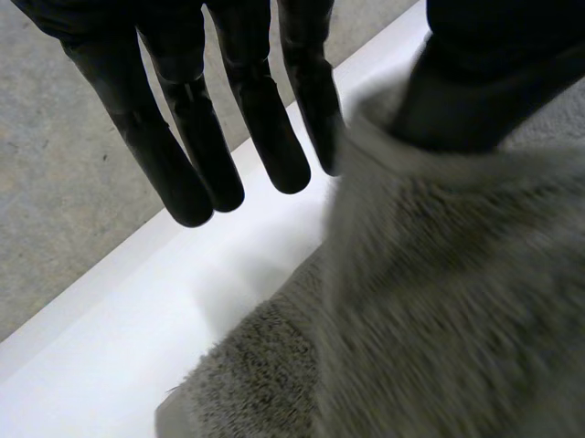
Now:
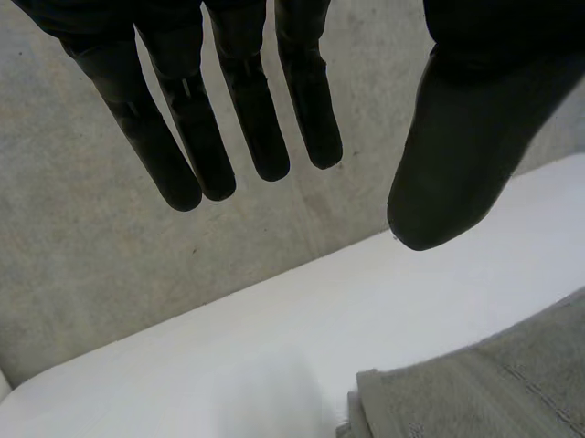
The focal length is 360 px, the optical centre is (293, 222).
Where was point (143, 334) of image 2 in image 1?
[79, 282]
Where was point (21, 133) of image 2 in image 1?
out of view
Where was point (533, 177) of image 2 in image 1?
out of view
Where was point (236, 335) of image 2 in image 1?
[201, 229]
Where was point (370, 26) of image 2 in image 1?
out of view
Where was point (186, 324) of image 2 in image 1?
[132, 248]
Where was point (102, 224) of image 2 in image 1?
out of view
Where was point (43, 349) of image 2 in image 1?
out of view
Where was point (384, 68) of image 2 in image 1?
out of view
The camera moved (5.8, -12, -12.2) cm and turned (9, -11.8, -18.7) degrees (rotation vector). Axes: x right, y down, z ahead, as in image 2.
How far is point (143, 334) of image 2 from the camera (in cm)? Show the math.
In image 1: (79, 282)
Lens distortion: small
With the camera's turn undone = (79, 282) rotated by (-9, 11.8, 18.7) degrees = (149, 276)
Parallax in y = 276 - 334 = -58 px
Pixels from centre = 276 - 222 = 54 px
Depth = (focal length * move down - pixels from centre * move ahead) / parallax = (360 * (-12) - 54 * (-12.2)) / (-58) = (-4320 - (-658.8)) / (-58) = -3661.2 / (-58) = 63.1 cm
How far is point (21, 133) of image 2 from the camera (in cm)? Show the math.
In image 1: out of view, so can't triangulate
Depth by eye: about 55.6 cm
